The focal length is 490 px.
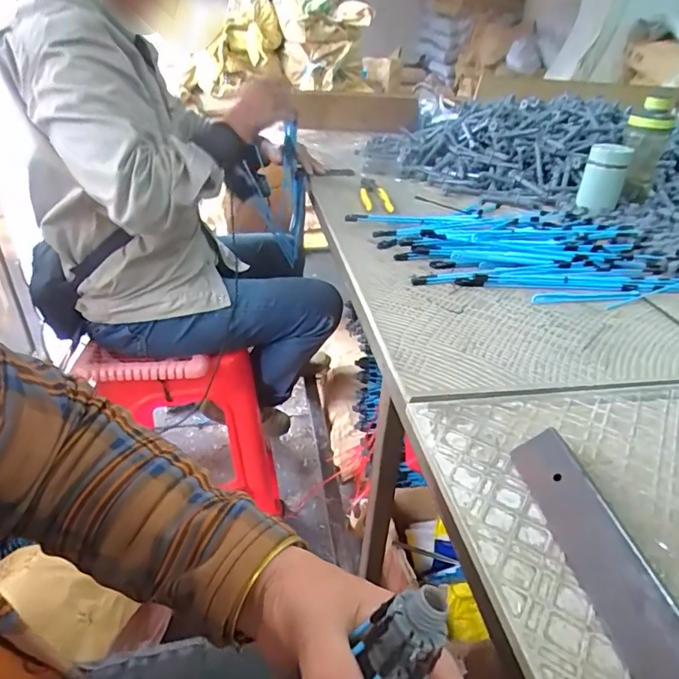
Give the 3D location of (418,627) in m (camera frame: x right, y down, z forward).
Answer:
(0.031, 0.113, 0.192)

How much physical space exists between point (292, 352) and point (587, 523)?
77.0 cm

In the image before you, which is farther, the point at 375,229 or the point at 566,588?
the point at 375,229

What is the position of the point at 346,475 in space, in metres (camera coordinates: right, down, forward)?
(0.017, 0.326, 1.175)

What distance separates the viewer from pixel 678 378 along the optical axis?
45.5 centimetres

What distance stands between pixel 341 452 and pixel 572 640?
97.2 cm

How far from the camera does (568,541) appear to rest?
0.971 feet

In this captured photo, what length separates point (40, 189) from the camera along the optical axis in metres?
0.738

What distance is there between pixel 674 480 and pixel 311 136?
118.7cm

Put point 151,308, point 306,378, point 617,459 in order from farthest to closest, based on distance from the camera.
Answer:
1. point 306,378
2. point 151,308
3. point 617,459

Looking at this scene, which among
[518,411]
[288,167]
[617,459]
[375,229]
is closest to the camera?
[617,459]

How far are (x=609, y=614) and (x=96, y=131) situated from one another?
2.412 ft

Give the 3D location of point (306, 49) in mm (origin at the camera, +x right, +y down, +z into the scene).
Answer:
(-123, -1096, 1849)

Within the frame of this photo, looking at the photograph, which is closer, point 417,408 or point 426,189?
point 417,408

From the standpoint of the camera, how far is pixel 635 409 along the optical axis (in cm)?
41.6

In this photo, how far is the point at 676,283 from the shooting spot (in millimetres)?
616

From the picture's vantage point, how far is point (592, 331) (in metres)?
0.516

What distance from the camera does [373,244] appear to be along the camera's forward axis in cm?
68.6

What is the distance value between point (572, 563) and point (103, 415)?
1.005 feet

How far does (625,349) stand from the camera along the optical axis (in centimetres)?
48.9

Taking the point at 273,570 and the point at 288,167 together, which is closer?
the point at 273,570

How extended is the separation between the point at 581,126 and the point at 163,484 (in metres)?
1.003

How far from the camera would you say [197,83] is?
201.2 cm
